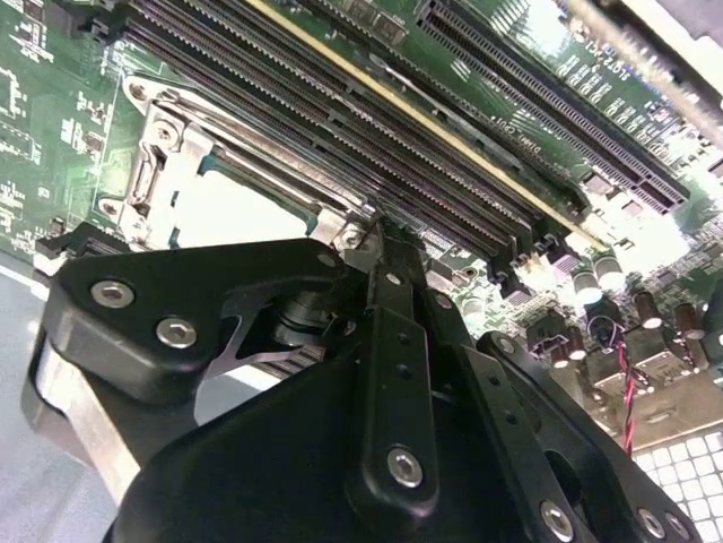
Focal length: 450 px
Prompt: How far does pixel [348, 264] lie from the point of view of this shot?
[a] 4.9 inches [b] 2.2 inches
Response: [a]

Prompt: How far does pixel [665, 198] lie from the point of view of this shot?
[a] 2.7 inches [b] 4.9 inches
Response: [b]

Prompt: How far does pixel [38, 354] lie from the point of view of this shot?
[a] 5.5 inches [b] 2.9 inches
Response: [b]

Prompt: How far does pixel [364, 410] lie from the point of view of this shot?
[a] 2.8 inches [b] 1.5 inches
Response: [a]

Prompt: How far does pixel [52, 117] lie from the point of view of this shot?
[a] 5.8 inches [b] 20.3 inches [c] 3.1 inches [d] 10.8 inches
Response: [a]

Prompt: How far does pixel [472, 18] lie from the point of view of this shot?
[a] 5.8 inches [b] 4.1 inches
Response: [b]

